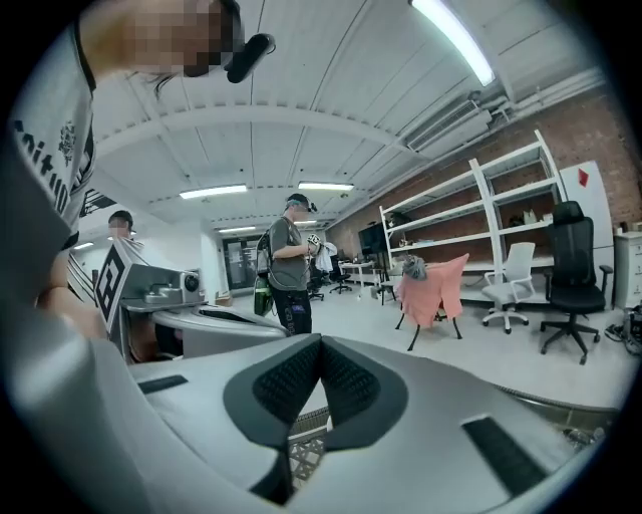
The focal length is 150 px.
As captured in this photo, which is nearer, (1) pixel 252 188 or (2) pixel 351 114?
(2) pixel 351 114

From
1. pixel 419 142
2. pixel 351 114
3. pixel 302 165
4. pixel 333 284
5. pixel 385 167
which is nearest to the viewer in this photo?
pixel 351 114

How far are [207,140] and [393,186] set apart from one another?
3669mm

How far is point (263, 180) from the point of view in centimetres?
271.0

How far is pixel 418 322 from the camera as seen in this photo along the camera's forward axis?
3.870 feet

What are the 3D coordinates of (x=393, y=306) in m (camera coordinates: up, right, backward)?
(-0.850, 1.144, -2.294)

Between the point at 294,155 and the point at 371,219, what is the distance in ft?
9.075

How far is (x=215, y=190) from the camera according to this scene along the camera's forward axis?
1998 millimetres

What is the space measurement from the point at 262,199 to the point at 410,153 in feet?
10.997

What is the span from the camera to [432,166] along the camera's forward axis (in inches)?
90.90

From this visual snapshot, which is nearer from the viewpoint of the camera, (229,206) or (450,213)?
(450,213)

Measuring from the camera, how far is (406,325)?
1614mm

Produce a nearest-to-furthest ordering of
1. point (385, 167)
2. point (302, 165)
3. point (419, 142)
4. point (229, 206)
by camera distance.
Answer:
point (419, 142) < point (302, 165) < point (385, 167) < point (229, 206)

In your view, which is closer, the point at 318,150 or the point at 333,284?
the point at 318,150

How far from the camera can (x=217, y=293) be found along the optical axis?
13.410ft

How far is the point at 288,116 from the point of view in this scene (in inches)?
52.49

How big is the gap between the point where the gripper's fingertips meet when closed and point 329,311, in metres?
2.718

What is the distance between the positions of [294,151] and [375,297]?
3.022m

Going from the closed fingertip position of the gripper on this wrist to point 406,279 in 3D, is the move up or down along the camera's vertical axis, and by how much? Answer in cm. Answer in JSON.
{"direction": "down", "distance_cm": 16.9}

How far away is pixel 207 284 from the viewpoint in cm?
344.4

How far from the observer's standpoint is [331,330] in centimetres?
191.0

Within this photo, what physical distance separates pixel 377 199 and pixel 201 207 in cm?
452.6

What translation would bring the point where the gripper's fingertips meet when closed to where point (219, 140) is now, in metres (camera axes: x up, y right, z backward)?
(1.570, -1.375, -1.366)

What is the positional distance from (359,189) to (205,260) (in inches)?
181.80

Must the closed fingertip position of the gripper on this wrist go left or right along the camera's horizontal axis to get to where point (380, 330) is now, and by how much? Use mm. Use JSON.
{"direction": "right", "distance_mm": 694}

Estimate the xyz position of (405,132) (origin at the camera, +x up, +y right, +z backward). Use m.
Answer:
(1.768, 1.173, -1.665)

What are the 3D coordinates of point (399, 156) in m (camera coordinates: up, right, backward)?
(1.940, 1.483, -2.484)
